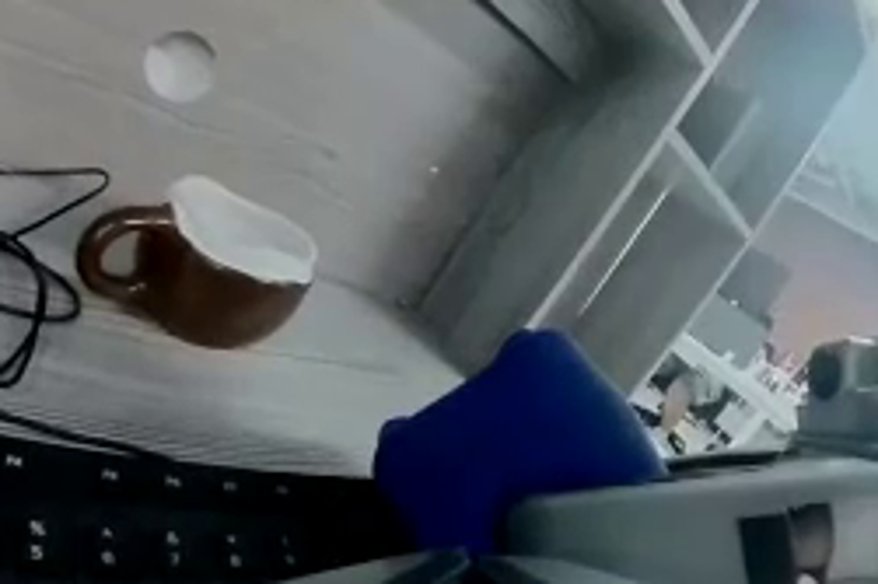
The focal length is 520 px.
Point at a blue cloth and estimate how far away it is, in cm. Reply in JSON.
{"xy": [540, 421], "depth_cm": 16.2}
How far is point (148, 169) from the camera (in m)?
0.35
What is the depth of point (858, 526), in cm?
10.8
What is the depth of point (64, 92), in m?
0.29
